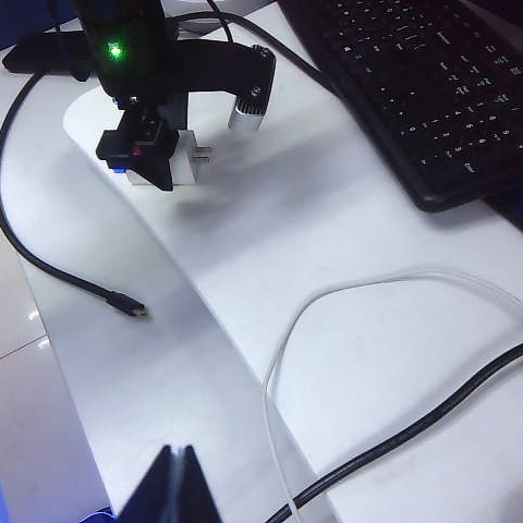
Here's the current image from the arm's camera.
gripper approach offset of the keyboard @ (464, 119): 35.5 cm.
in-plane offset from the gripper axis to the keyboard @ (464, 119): 20.2 cm to the right, then 3.5 cm down.
